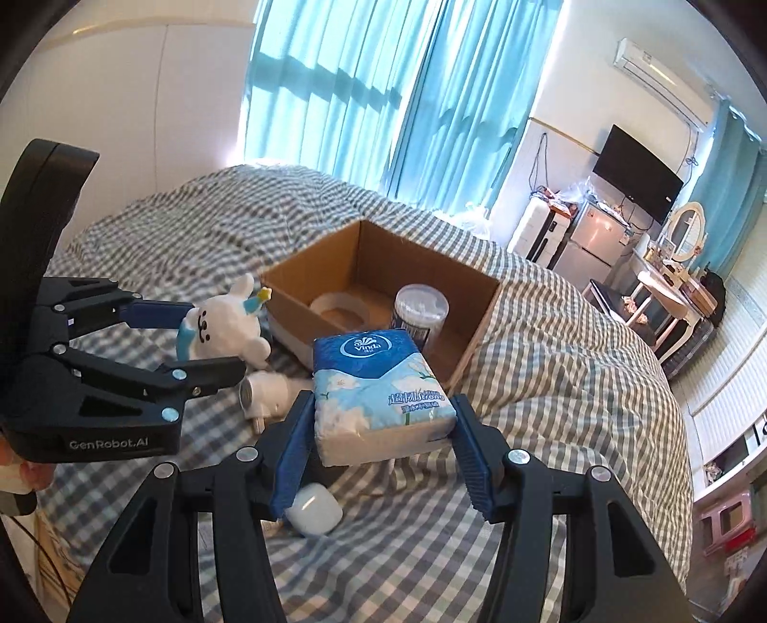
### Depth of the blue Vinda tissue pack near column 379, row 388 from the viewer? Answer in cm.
11.5cm

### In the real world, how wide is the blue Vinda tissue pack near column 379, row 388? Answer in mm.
51mm

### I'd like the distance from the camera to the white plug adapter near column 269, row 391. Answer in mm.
258mm

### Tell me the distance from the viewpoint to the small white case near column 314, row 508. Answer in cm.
22.1cm

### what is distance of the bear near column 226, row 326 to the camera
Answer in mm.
145mm

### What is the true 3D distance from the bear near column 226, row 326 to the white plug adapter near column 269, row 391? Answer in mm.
131mm

